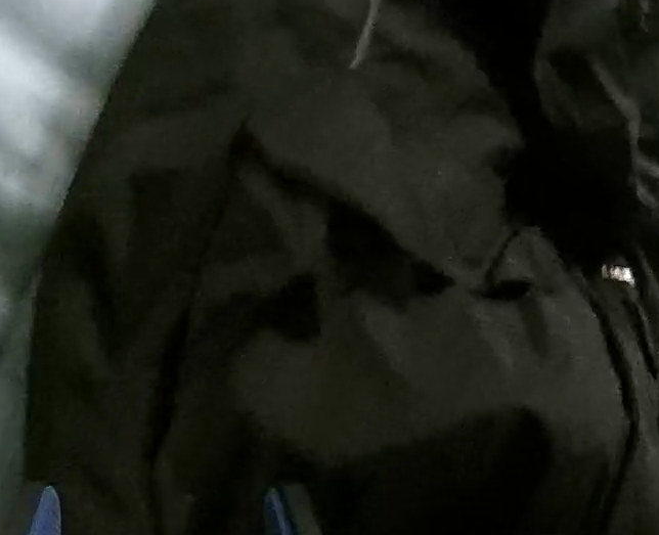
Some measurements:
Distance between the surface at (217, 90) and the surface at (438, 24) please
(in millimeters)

139

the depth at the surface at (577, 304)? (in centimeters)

27

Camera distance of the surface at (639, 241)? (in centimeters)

40

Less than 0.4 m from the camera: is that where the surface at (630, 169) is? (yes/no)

Yes

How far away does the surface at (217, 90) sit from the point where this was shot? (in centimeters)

17

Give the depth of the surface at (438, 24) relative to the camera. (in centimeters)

26

